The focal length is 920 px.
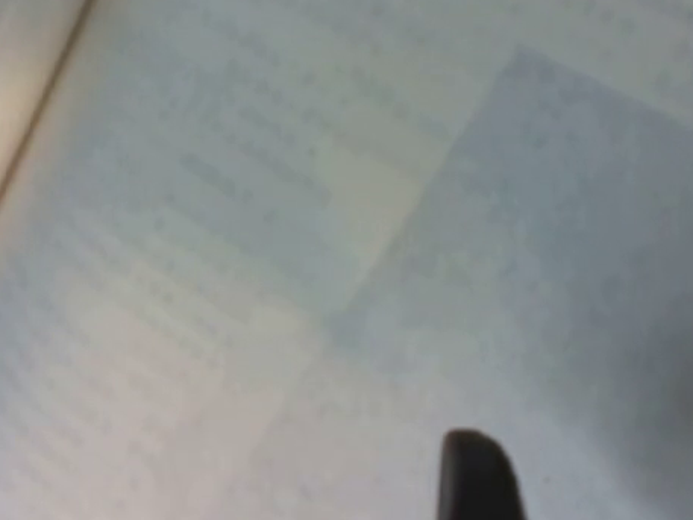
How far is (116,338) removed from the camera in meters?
0.196

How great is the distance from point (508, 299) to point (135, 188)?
0.082 metres

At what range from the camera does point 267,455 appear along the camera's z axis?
0.182m

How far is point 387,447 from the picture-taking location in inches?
6.78

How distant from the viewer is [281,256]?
0.181m

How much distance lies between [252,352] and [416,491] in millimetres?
42

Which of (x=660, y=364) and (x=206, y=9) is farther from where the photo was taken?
(x=206, y=9)

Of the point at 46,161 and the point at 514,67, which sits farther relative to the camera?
the point at 46,161

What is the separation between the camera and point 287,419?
0.180 m

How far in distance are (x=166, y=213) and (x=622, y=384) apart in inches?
3.76

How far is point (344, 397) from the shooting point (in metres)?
0.176

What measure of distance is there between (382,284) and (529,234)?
0.029 m

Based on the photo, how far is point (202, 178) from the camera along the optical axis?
0.616 ft

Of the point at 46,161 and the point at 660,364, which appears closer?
the point at 660,364

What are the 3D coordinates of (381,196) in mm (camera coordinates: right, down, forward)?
(7, -12, 173)

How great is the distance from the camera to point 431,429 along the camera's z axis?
6.66 inches

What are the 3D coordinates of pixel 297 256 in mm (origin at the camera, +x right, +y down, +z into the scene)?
(-9, -1, 179)

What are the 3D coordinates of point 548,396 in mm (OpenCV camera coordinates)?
(34, 23, 161)

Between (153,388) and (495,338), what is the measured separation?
0.073 meters

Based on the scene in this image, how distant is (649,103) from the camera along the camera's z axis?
15.5 cm

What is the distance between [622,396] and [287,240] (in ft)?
0.221
